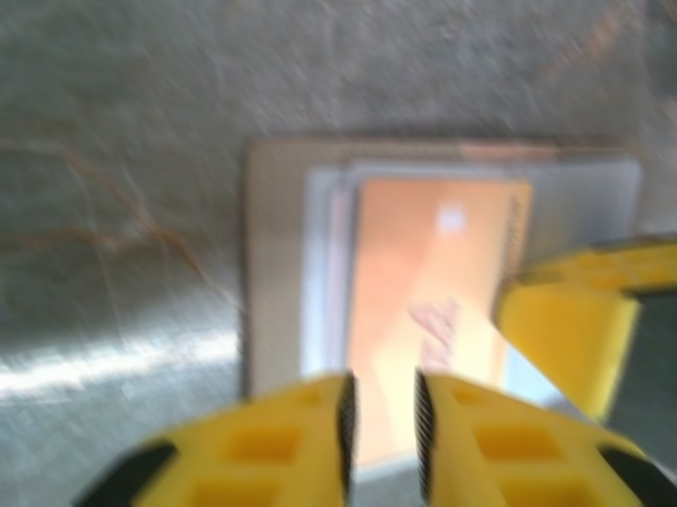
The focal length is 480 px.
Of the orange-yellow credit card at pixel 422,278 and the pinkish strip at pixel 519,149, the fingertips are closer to the orange-yellow credit card.
